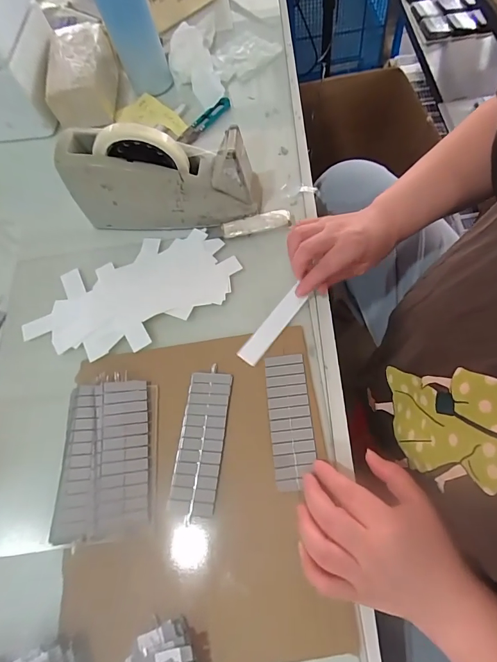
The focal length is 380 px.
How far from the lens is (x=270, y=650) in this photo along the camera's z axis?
0.307m

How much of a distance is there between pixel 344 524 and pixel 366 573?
34 mm

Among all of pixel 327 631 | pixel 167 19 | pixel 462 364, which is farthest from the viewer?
pixel 167 19

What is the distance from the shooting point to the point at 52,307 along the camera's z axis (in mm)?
455

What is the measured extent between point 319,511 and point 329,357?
152 millimetres

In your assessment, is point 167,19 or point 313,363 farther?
point 167,19

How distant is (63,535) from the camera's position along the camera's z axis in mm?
340

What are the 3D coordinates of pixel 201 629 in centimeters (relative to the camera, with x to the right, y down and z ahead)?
(-3.5, 23.8, 32.2)

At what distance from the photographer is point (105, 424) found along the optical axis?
0.370 metres

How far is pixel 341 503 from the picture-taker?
30.8 cm

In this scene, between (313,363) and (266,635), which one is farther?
(313,363)

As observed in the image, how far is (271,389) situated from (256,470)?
0.075m

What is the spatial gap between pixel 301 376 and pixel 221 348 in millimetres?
90

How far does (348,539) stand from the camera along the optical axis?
29.1 cm

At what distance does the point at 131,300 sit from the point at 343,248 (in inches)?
9.54

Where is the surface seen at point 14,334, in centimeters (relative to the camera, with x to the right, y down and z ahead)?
(-26.1, 0.2, 45.1)

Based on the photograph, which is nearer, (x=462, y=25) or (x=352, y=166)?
(x=352, y=166)

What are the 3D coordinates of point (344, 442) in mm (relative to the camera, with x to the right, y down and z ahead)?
(95, 107, 367)

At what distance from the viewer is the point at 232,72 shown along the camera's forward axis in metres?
0.566

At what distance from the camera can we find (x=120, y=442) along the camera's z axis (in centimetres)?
36.8

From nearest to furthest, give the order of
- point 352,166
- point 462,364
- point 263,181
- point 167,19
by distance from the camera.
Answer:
point 462,364 < point 263,181 < point 352,166 < point 167,19

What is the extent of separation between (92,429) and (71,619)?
0.148 metres

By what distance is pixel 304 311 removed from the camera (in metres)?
0.415
